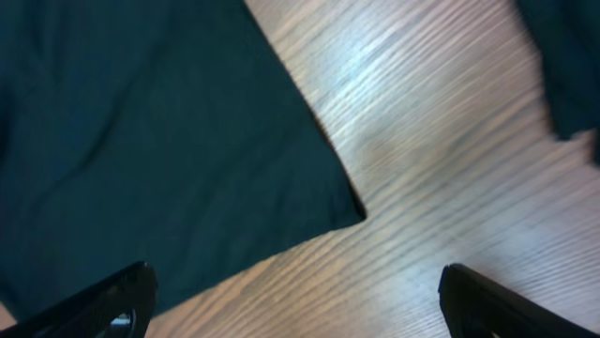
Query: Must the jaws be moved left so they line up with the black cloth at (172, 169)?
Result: Yes.
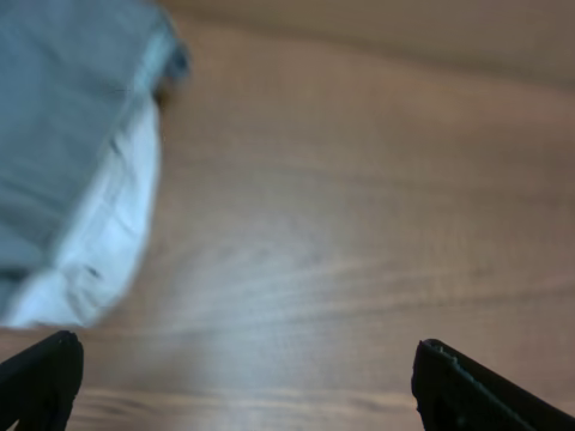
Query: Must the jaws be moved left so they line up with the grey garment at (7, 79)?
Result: Yes.
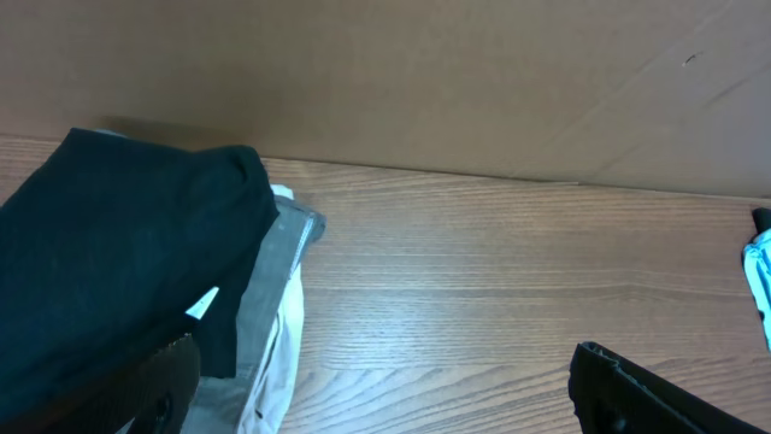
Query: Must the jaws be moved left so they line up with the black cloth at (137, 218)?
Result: Yes.
